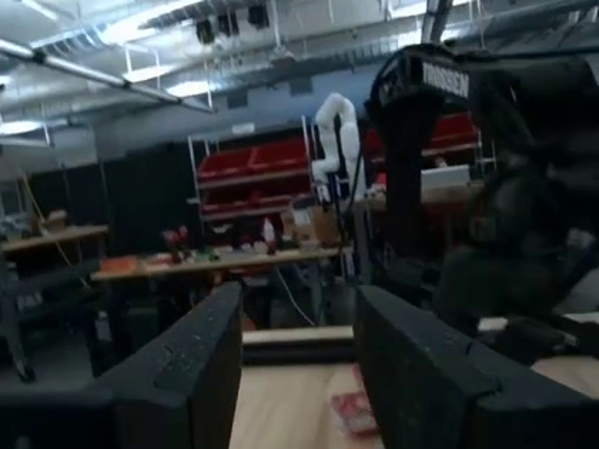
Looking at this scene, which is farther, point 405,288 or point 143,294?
point 143,294

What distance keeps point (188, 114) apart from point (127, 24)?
1.534 m

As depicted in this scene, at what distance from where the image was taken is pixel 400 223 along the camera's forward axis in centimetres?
63.8

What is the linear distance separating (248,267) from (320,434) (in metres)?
2.357

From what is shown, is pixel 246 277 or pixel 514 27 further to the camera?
pixel 514 27

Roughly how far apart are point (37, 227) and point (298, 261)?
2.478 metres

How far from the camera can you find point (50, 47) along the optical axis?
3.769m

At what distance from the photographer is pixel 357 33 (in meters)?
4.618

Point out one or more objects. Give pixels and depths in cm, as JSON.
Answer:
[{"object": "table", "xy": [295, 372], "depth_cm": 73.6}]

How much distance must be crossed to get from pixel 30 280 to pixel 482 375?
3956 mm

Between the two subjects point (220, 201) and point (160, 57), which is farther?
point (160, 57)

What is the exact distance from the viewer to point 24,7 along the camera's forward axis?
3431 millimetres

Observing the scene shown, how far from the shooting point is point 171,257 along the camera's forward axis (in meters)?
3.190

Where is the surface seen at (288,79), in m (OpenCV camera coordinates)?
(-0.128, -1.580, 5.027)

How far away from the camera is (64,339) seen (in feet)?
13.013

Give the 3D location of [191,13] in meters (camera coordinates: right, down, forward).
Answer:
(-0.870, -1.695, 3.643)

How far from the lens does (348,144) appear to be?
2686 mm

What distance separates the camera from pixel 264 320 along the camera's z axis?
3029 mm
